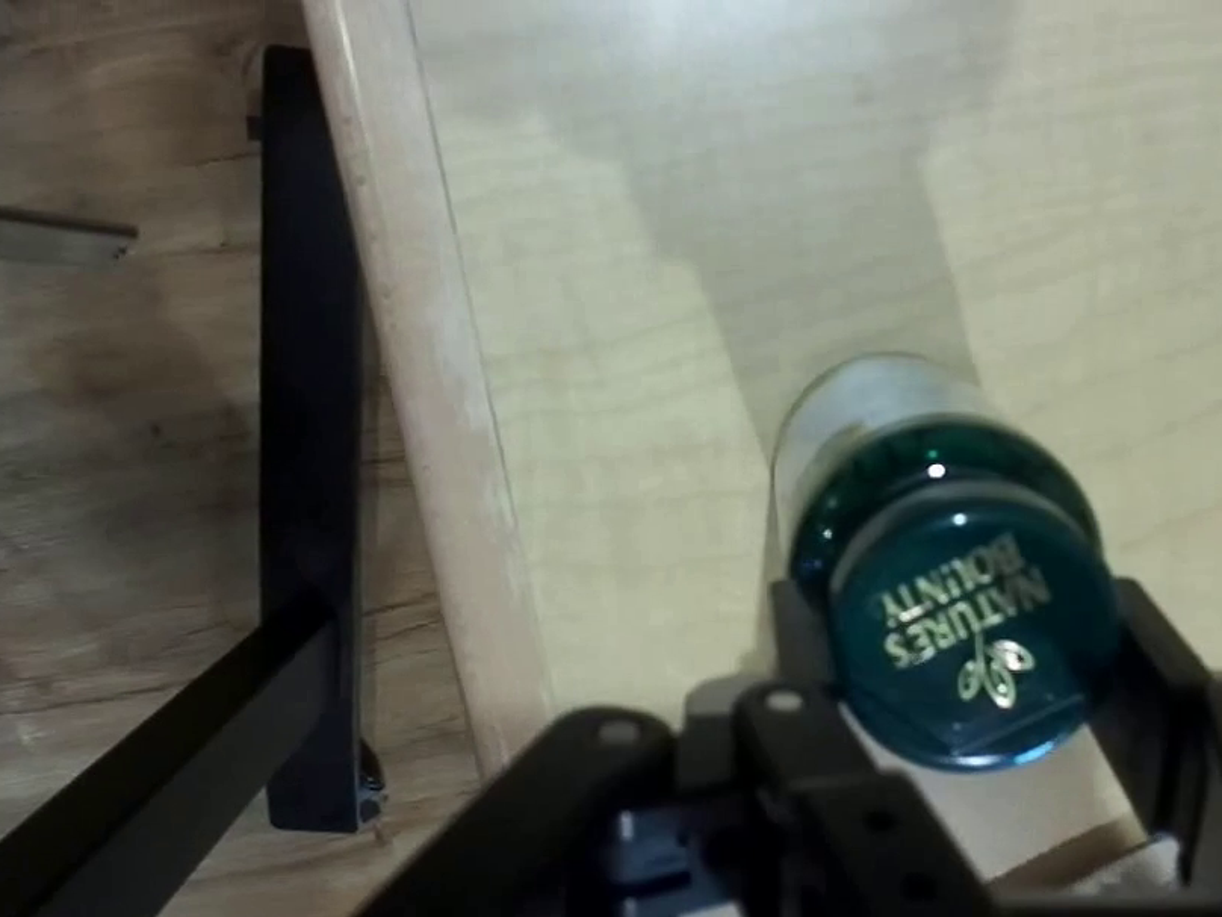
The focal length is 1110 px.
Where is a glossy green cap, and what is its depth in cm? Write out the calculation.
Pixel: (973, 599)
Edges: (830, 631), (1118, 620)
Size in pixels = √((1118 − 830)² + (631 − 620)²) = 288 px
Actual size ≈ 4.0 cm
Distance from the camera = focal length × actual size ÷ size in pixels = 1110 × 4.0 ÷ 288 = 15.4 cm
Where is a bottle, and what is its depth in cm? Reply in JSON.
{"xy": [932, 516], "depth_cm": 14.9}
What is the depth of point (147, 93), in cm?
93.3
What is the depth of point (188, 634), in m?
1.043
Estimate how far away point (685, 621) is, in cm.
25.8
